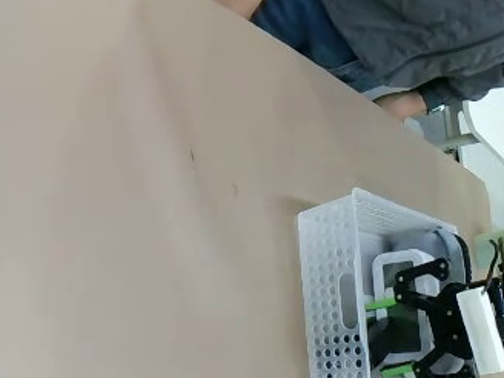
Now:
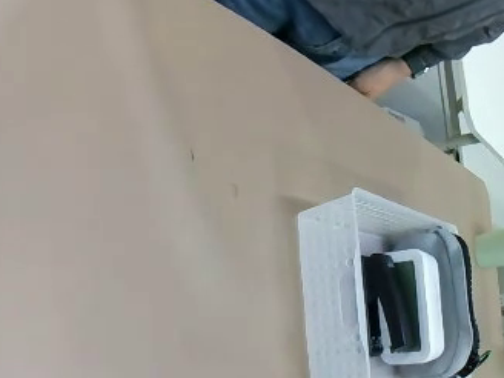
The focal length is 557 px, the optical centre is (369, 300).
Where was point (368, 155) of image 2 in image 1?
[367, 156]
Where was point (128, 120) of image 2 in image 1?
[127, 121]
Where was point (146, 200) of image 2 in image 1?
[146, 201]
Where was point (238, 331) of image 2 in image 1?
[238, 331]
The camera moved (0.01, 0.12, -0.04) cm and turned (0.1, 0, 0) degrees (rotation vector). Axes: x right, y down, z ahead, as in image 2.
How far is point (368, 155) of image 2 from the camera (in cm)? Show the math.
In image 1: (367, 156)
Lens distortion: small
Without the rotation = (367, 156) rotated by (-0.1, 0, 0) degrees = (367, 157)
Disparity in y = 157 - 155 = 2 px, too small to triangulate
Depth by eye ≈ 71.7 cm
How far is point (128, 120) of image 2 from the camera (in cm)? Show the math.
In image 1: (127, 121)
Lens distortion: too large to triangulate
Depth by eye ≈ 37.7 cm
